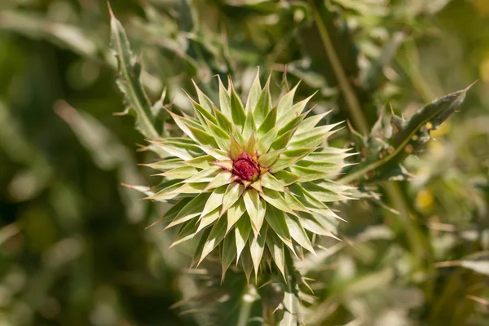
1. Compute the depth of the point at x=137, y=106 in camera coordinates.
218 mm or so.
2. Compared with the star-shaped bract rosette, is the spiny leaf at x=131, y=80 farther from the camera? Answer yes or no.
yes
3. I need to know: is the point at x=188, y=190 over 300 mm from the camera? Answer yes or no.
no
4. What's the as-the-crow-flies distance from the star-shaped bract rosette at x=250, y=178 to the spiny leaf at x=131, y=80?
I'd say 55 mm.
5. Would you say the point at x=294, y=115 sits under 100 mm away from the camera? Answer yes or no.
no
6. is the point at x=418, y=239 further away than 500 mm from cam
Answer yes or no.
no
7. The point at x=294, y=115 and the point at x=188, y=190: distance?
That's roughly 33 mm.
